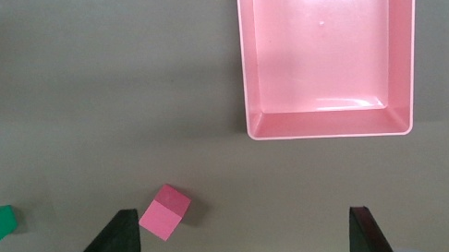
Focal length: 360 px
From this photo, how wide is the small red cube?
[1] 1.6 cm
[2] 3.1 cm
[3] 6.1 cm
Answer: [3]
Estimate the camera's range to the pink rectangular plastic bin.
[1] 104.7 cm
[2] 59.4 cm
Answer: [2]
